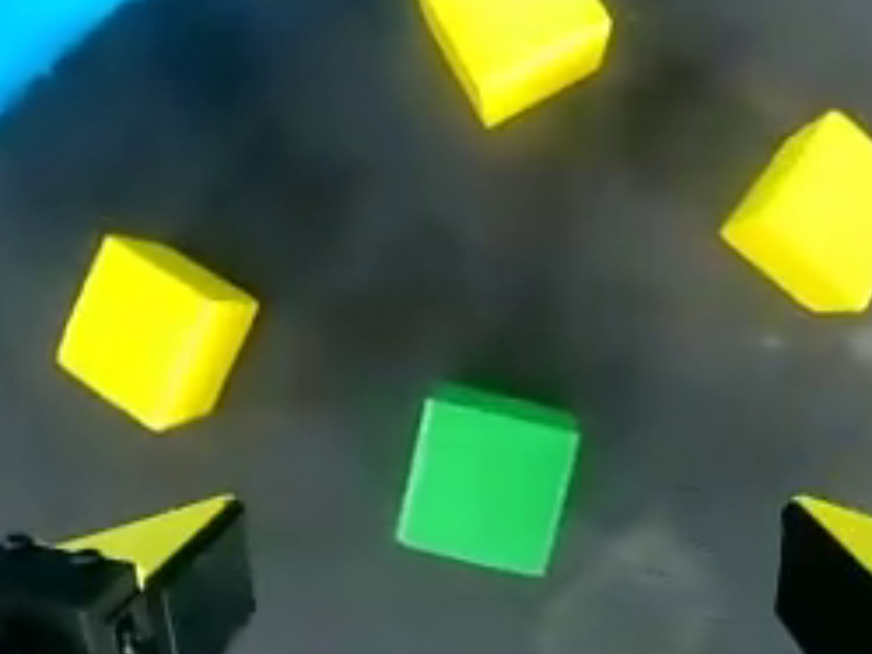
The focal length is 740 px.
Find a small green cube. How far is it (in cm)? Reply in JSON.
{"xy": [488, 477], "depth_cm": 13.2}
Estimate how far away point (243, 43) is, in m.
0.167
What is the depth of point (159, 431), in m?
0.159
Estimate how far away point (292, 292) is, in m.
0.162
